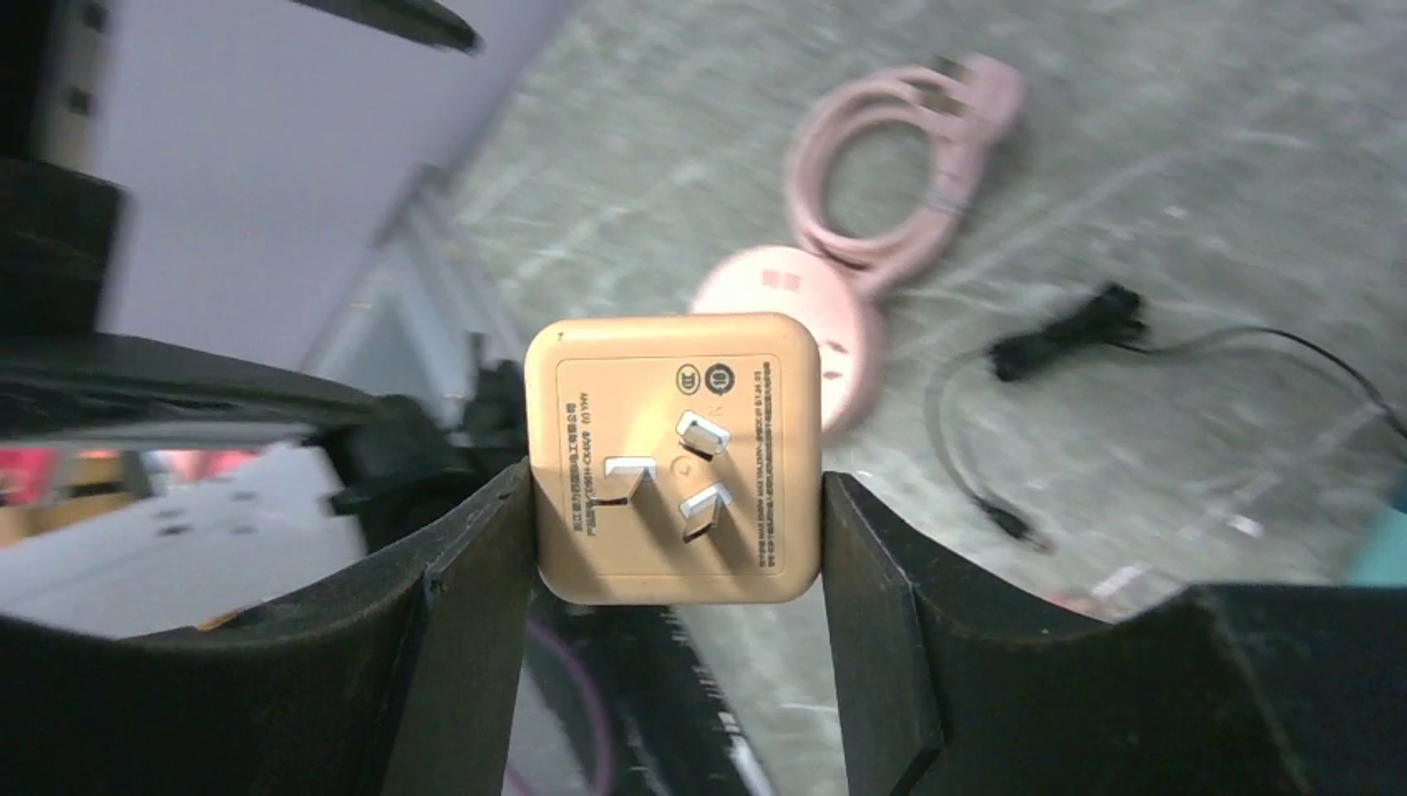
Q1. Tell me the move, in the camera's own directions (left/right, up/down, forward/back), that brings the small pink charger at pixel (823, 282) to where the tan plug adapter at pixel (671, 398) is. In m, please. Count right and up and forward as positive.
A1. [-0.060, -0.055, -0.214]

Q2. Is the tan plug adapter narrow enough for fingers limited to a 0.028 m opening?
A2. No.

